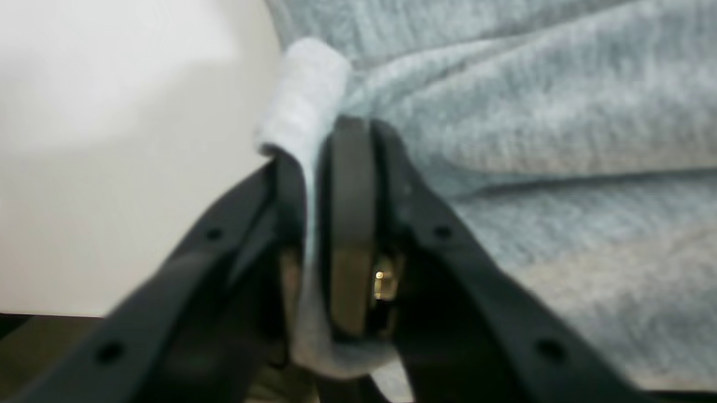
Q: Report the depth value at the point at column 236, row 6. No need to be exact.
A: Around 19 centimeters.
Q: How far back from the lens is the point at column 541, row 86? No need to be exact.
A: Roughly 13 centimeters.
Q: What's the camera's distance to the point at column 67, row 139? No need to be exact.
A: 24 centimeters or so.
Q: Find the distance between the point at column 541, row 86 and the point at column 214, row 230. No need to be exact.
A: Roughly 9 centimeters.
Q: How much distance separates the camera from the point at column 50, row 196? No need to be exact.
A: Around 25 centimeters.
Q: Does the camera see the point at column 459, row 44 at a greater distance than the point at column 473, row 284?
A: yes
